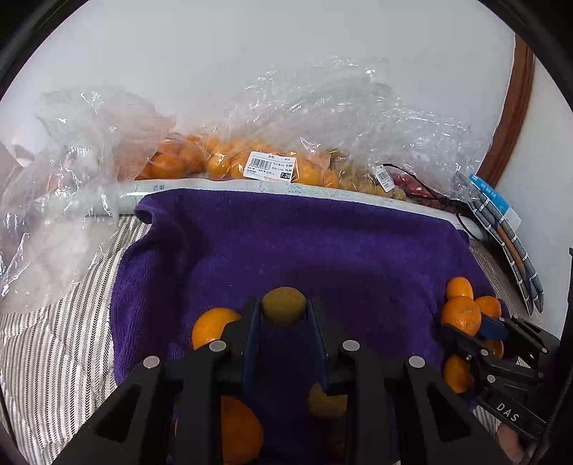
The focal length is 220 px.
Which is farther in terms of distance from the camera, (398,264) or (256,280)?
(398,264)

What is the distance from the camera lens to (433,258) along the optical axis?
0.689 ft

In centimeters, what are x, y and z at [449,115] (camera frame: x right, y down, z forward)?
(36.0, -28.7, 30.4)

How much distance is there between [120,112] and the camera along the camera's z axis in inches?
4.89

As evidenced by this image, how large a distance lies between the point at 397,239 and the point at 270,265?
0.147 m

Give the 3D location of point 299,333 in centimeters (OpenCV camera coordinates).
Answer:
(1.1, 5.7, 13.9)

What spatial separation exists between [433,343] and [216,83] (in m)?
0.393

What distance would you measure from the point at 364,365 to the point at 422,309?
143mm

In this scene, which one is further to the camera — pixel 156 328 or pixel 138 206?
pixel 138 206

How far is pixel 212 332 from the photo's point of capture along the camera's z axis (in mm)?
103

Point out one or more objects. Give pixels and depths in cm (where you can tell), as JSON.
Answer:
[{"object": "small brownish-yellow fruit", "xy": [284, 307], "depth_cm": 11.3}, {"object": "purple towel", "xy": [304, 243], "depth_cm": 19.5}, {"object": "crumpled empty bag", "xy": [54, 215]}, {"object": "yellow fruit", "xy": [328, 401], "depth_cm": 9.2}, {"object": "orange", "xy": [210, 326], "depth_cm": 10.5}]

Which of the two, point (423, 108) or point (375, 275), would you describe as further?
point (423, 108)

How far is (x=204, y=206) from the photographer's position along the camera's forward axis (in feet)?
0.563

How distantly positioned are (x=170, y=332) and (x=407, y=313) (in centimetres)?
18.1

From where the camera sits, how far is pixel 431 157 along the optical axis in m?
0.298

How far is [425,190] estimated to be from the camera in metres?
0.302

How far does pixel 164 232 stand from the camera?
12.7 centimetres

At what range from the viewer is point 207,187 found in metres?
0.177
